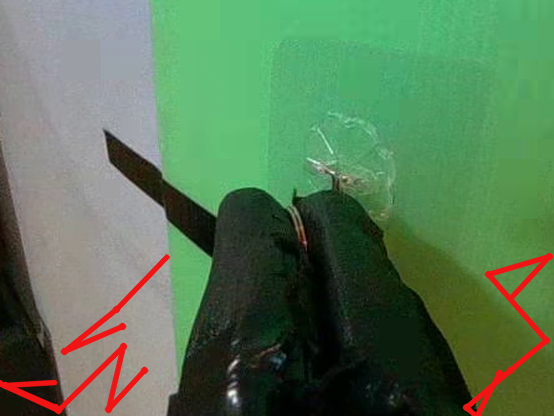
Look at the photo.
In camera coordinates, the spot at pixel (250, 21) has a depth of 132 mm.
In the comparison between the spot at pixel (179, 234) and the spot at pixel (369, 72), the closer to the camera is the spot at pixel (369, 72).
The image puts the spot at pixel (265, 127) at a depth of 139 mm.
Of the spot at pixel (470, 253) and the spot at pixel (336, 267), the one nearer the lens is the spot at pixel (336, 267).
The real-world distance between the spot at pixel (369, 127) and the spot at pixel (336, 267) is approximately 42 mm.
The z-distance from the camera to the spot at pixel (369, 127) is 109 mm.
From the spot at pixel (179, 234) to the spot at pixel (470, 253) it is 130 mm.
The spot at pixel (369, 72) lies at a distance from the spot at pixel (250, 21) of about 44 mm.
